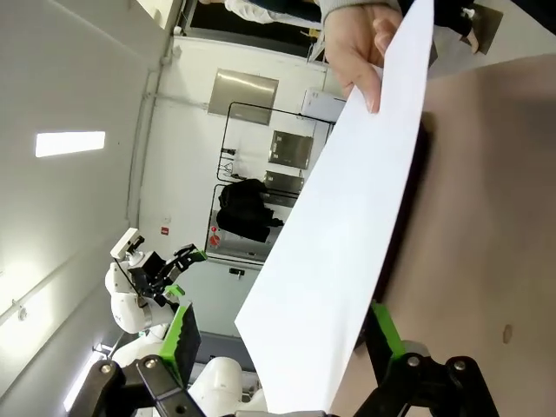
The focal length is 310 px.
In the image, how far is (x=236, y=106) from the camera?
394.0 cm

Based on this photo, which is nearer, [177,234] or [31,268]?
[31,268]

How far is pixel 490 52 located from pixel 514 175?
142.7cm

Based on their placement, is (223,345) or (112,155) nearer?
(112,155)

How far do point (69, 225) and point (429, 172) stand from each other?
10.277 ft

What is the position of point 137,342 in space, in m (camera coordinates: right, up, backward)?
(-0.422, -0.367, -0.810)

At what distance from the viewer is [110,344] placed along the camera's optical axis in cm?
378.2

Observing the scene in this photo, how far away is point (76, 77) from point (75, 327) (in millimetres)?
2539

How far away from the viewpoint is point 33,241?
1.97 metres

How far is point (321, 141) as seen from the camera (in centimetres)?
409.2

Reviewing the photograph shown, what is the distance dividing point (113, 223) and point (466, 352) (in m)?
4.12

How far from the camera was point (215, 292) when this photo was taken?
4664 millimetres

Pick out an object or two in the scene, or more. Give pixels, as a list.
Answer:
- sheet (348,235)

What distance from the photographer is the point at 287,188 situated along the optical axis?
4253 mm

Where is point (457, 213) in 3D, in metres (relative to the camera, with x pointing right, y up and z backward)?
(0.191, 0.005, -0.302)

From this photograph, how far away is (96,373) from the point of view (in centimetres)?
8.0

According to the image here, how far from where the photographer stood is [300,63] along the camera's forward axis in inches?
150.36

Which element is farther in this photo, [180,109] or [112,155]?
[180,109]
